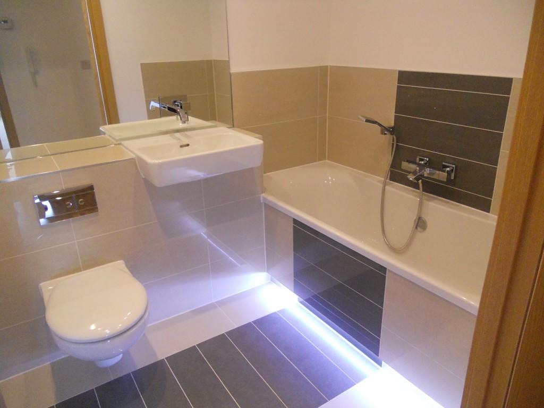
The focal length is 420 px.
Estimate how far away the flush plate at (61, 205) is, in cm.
173.7
